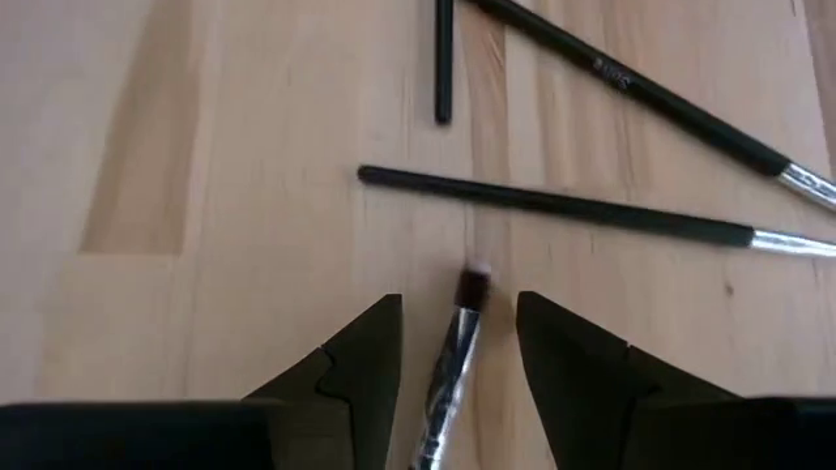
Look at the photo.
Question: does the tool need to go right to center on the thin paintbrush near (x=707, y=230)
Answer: yep

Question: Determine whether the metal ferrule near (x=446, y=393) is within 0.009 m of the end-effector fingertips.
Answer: nope

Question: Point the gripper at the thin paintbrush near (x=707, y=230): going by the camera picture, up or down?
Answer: up

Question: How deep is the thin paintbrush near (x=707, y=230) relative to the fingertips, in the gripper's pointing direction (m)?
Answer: 0.009 m

